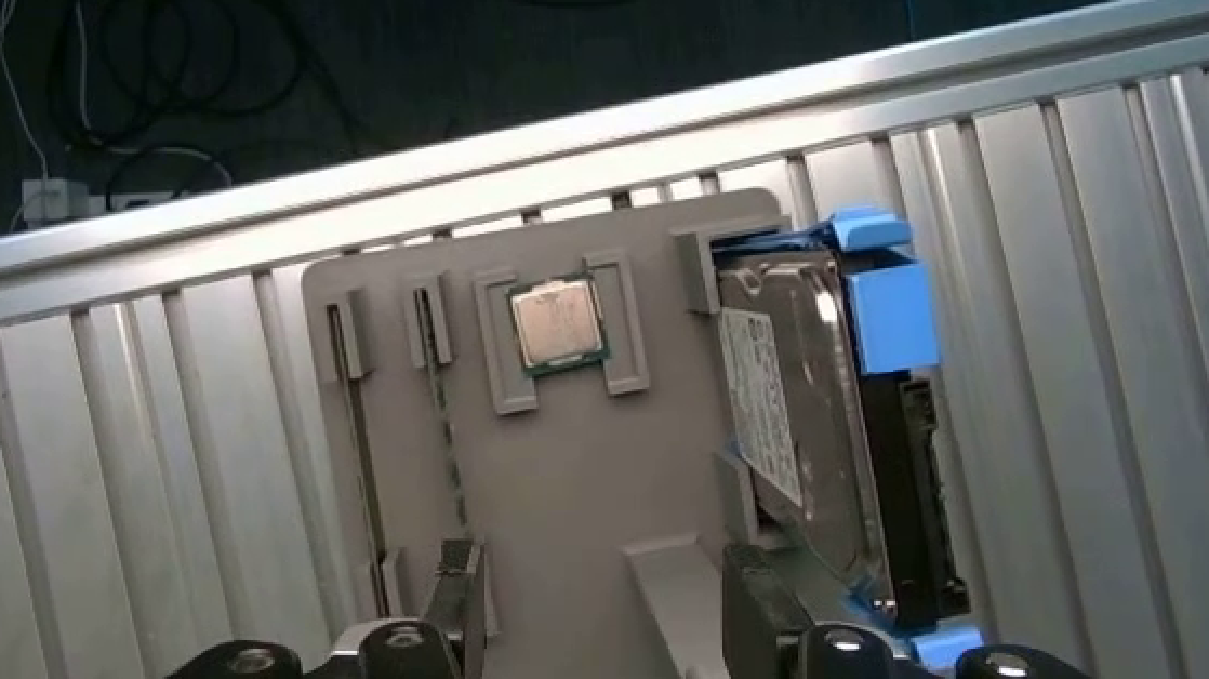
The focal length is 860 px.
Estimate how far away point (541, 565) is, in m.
0.36
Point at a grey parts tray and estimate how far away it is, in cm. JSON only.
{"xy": [574, 466], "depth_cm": 36.2}
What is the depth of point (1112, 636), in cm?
37.3
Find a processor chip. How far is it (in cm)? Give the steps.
Pixel: (559, 329)
Endpoints: (549, 282), (567, 369)
Apparent size = sqrt((567 - 549)^2 + (369 - 282)^2) = 89 px
Physical size: about 3.7 cm
Depth = focal length * physical size / apparent size = 860 * 3.7 / 89 = 35.8 cm
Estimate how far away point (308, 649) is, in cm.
36.0
